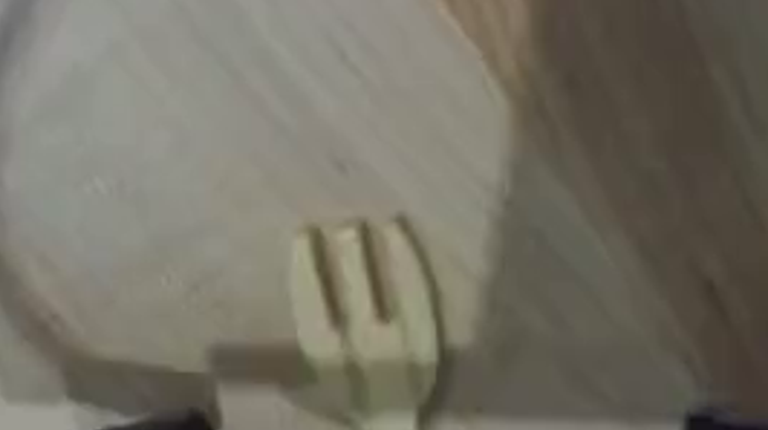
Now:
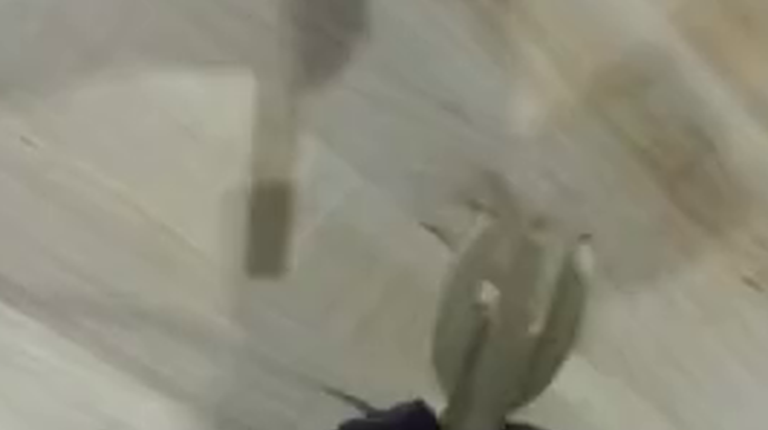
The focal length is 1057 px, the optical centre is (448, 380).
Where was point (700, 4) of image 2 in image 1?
out of view
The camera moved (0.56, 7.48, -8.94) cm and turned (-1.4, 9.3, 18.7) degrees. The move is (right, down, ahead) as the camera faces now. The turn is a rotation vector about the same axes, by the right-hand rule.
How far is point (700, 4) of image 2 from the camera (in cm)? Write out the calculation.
Match in image 1: out of view, so can't triangulate
Depth ≈ 29.6 cm
